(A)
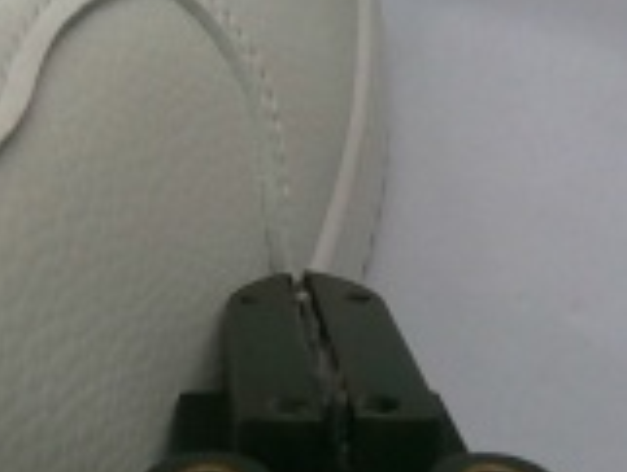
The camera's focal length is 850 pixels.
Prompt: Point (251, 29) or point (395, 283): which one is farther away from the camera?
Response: Point (395, 283)

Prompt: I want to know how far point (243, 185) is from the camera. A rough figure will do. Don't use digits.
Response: Eleven centimetres

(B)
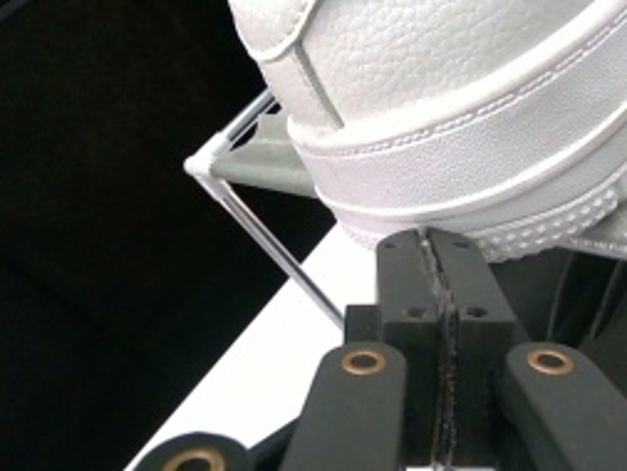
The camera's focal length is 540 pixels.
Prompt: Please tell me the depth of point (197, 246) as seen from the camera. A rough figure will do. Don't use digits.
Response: One hundred twenty-six centimetres

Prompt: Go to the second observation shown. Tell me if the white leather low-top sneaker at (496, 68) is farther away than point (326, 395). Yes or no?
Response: Yes

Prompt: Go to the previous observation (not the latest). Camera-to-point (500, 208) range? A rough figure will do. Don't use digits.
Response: Sixteen centimetres

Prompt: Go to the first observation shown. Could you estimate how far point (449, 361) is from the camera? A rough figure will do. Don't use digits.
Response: Fifteen centimetres

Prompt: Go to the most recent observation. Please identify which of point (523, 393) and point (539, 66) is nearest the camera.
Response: Point (523, 393)

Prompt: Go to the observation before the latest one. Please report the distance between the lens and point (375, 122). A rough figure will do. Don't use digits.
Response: Sixteen centimetres

